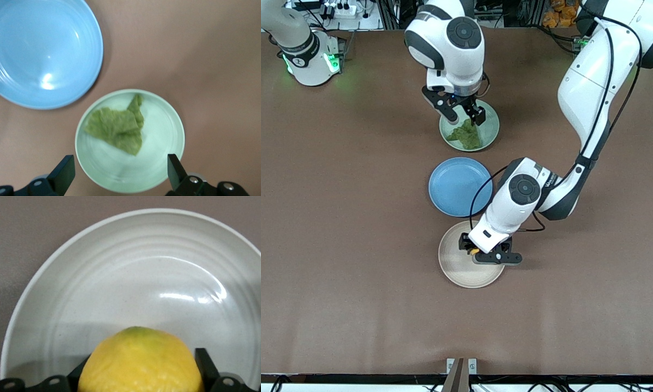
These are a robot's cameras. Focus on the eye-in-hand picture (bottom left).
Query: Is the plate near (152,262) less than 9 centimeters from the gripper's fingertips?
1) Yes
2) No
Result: 1
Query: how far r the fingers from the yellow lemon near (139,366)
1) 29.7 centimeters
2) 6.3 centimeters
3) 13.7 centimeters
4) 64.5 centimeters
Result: 2
